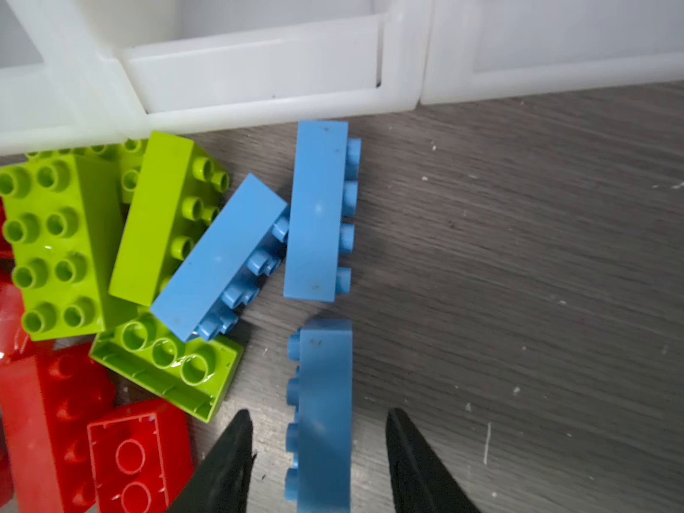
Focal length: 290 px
- fingertip aim correction toward the blue brick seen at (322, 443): 0.1 cm to the right, 1.2 cm down
